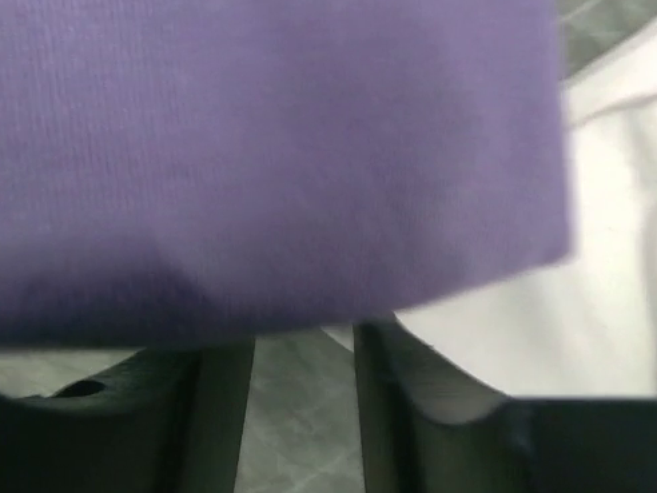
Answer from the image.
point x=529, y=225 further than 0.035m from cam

Yes.

